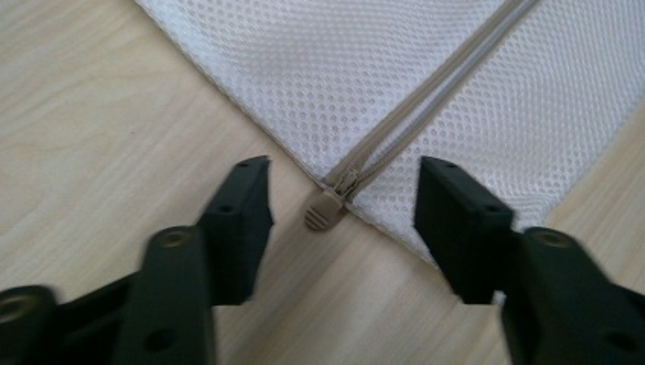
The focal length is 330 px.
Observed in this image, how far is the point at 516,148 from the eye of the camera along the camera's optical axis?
15.7 centimetres

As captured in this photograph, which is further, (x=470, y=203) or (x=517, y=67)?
(x=517, y=67)

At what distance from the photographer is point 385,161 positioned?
0.475 ft

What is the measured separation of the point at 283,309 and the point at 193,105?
0.300 feet

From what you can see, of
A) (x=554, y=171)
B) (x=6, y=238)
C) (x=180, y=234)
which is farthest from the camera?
(x=554, y=171)

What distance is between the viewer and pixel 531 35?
17.0 cm

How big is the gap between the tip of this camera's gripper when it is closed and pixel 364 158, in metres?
0.035

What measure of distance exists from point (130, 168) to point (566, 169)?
19.8cm

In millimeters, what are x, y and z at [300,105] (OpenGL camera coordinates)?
(-10, 34, -145)

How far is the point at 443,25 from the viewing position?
16.5 cm

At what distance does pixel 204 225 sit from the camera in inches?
2.93

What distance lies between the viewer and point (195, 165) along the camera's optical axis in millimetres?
134

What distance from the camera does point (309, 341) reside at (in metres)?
0.128

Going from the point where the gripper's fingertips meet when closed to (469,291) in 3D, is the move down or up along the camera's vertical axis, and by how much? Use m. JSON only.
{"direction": "down", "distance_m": 0.025}

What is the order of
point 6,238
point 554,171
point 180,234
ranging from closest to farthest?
point 180,234 < point 6,238 < point 554,171

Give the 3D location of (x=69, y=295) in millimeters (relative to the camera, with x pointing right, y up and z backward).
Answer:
(-92, -41, -118)

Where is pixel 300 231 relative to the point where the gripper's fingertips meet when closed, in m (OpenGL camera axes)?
(-0.019, -0.018, -0.024)

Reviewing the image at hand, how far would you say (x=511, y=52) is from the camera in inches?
6.55

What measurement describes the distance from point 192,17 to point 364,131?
92 mm

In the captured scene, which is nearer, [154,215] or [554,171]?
[154,215]

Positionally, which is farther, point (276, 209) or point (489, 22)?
point (489, 22)

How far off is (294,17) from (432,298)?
141 mm

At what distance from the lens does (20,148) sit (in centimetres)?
12.5

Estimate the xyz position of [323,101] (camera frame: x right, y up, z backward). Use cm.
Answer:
(0.0, 3.6, -14.6)

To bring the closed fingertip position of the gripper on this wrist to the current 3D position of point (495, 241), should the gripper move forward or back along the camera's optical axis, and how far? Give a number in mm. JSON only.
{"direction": "back", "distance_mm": 36}

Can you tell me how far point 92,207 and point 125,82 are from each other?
52 mm

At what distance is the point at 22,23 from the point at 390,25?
0.157 meters
